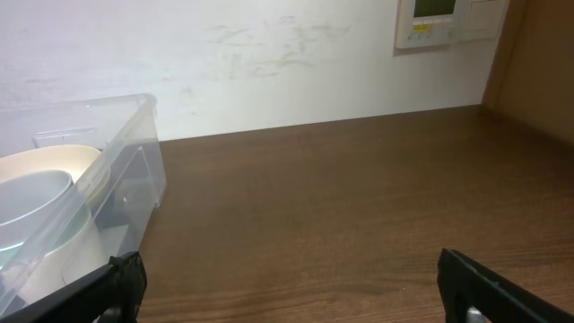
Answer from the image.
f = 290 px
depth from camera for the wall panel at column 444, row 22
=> 22.0 in.
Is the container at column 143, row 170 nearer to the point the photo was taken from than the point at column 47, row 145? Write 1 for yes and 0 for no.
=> 1
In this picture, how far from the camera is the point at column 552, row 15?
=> 20.0 in.
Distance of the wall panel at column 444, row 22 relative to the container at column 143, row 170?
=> 23.3 in.
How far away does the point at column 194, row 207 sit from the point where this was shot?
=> 15.8 in.
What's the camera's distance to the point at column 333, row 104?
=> 24.5 in.
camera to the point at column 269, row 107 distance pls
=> 23.9 in.
